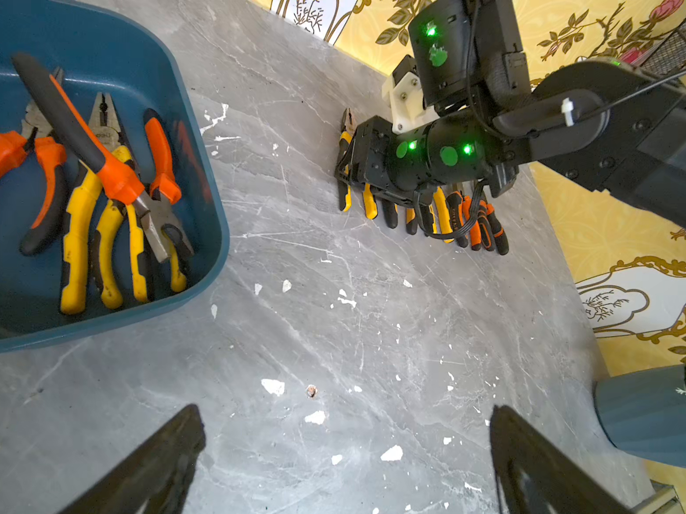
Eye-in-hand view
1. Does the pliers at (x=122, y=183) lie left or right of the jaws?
Left.
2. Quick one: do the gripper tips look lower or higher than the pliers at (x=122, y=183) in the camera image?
Lower.
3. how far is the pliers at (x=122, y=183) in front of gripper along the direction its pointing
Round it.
15 cm.
